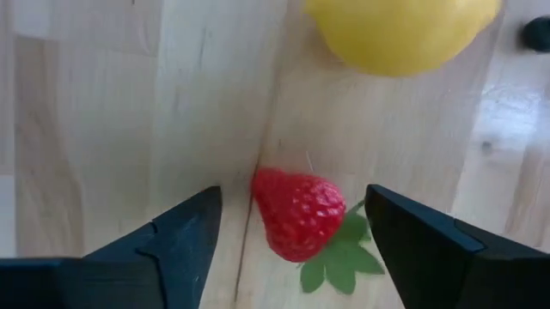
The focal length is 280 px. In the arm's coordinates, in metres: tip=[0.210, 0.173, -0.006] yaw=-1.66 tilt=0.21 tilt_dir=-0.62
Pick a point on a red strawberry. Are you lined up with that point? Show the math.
Red strawberry: at (301, 201)
Where the gripper would land: (300, 201)
Error right in the picture ≈ -0.002 m
Error up in the picture ≈ 0.005 m
Picture right, in the arm's axes = (cos(yaw), sin(yaw)) = (cos(-1.66), sin(-1.66)) = (-0.089, -0.996)
Picture up, in the arm's axes = (-sin(yaw), cos(yaw)) = (0.996, -0.089)
Move = error right × picture right + error up × picture up = -0.002 × (-0.089, -0.996) + 0.005 × (0.996, -0.089) = (0.005, 0.002) m
New position = tip + move = (0.210, 0.173) + (0.005, 0.002) = (0.215, 0.175) m
Distance to move = √(0.005² + 0.002²) = 0.005 m
Lined up (within 0.02 m)? 0.005 < 0.02, so yes
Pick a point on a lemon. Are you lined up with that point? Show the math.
Lemon: at (396, 38)
Where the gripper would land: (300, 201)
Error right in the picture ≈ 0.020 m
Error up in the picture ≈ 0.054 m
Picture right, in the arm's axes = (cos(yaw), sin(yaw)) = (cos(-1.66), sin(-1.66)) = (-0.089, -0.996)
Picture up, in the arm's axes = (-sin(yaw), cos(yaw)) = (0.996, -0.089)
Move = error right × picture right + error up × picture up = 0.020 × (-0.089, -0.996) + 0.054 × (0.996, -0.089) = (0.052, -0.025) m
New position = tip + move = (0.210, 0.173) + (0.052, -0.025) = (0.262, 0.148) m
Distance to move = √(0.052² + (-0.025)²) = 0.058 m
Lined up (within 0.02 m)? 0.058 ≥ 0.02, so no
